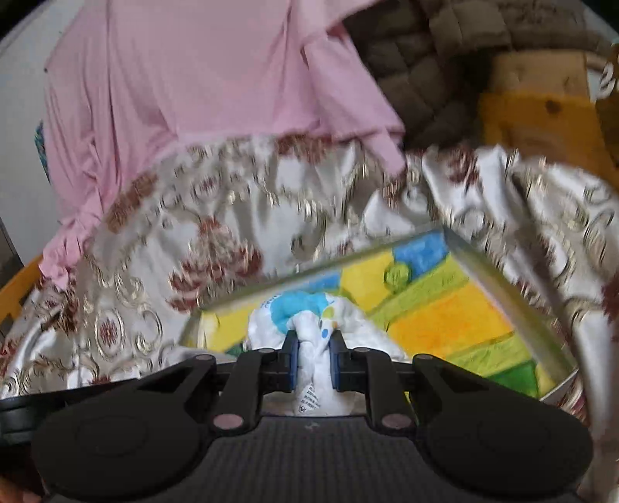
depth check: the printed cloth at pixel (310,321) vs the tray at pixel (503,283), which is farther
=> The tray.
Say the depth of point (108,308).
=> 371 millimetres.
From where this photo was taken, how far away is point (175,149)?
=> 537 millimetres.
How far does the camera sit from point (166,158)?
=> 524 millimetres.
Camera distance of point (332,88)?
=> 469 millimetres.
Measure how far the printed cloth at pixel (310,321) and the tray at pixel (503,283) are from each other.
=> 192 millimetres.
